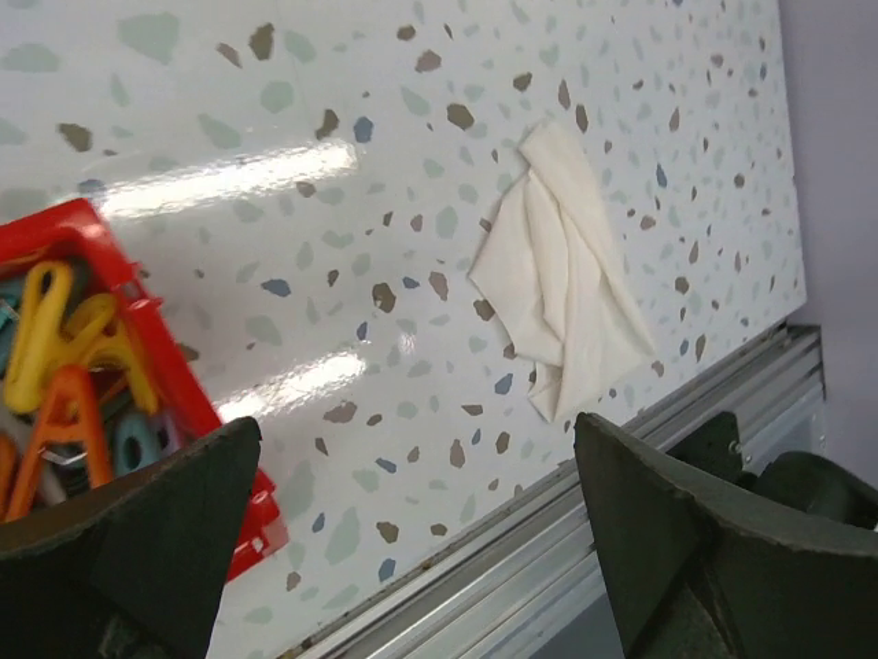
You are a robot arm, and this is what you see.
The orange clip near (72, 391) closer than 10 inches to the fingertips?
Yes.
